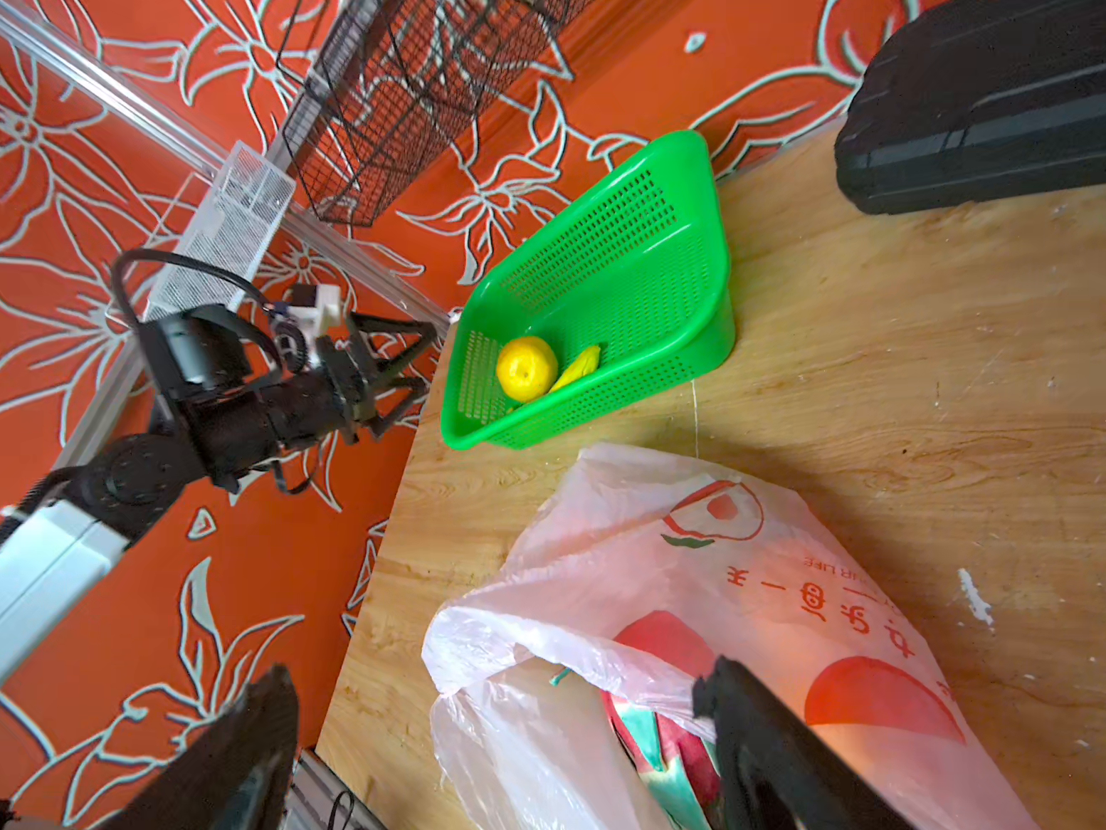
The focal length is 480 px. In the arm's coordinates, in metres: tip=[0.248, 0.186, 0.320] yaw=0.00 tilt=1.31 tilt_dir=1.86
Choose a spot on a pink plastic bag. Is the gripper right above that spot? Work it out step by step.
Pink plastic bag: pixel (656, 532)
Going straight down, the gripper lands at: (930, 788)
Error right in the image: about -0.059 m
Error up in the image: about 0.121 m
Image right, in the arm's axes = (cos(yaw), sin(yaw)) = (cos(0.00), sin(0.00)) = (1.000, 0.000)
Image up, in the arm's axes = (-sin(yaw), cos(yaw)) = (0.000, 1.000)
Move = error right * image right + error up * image up = -0.059 * (1.000, 0.000) + 0.121 * (0.000, 1.000) = (-0.059, 0.121) m
Target = tip + move = (0.248, 0.186) + (-0.059, 0.121) = (0.189, 0.307) m
Distance to move = sqrt((-0.059)^2 + 0.121^2) = 0.135 m
Lined up (within 0.02 m)? 0.135 >= 0.02, so no
